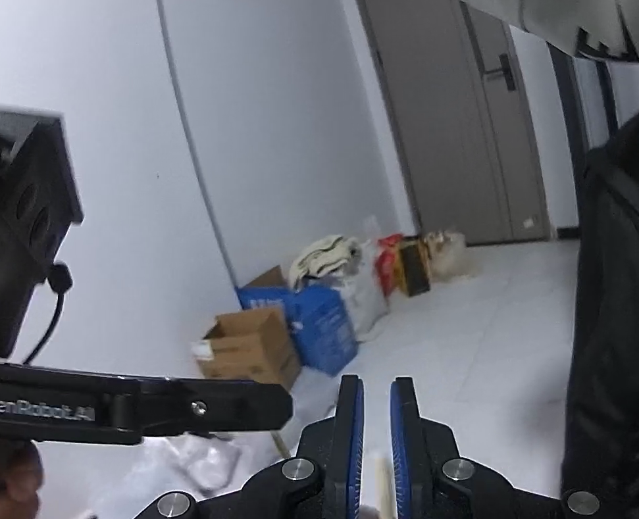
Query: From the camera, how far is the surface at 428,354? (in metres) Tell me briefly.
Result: From the viewpoint of this photo, the surface at 428,354 is 1.360 metres away.
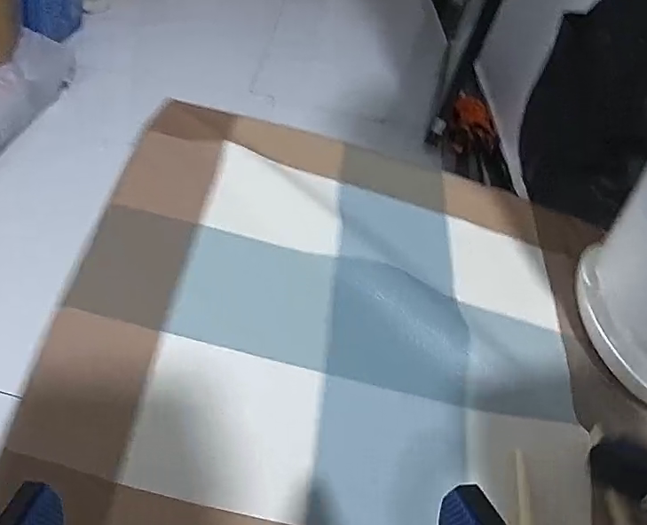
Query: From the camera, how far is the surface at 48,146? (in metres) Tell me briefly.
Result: From the viewpoint of this photo, the surface at 48,146 is 0.870 metres away.
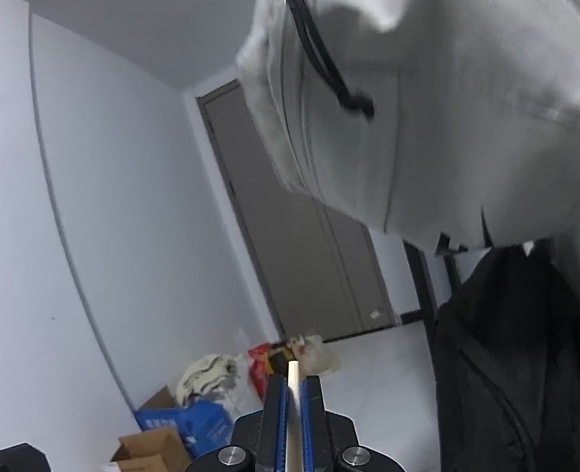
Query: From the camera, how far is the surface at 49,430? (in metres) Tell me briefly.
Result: From the viewpoint of this photo, the surface at 49,430 is 0.790 metres away.
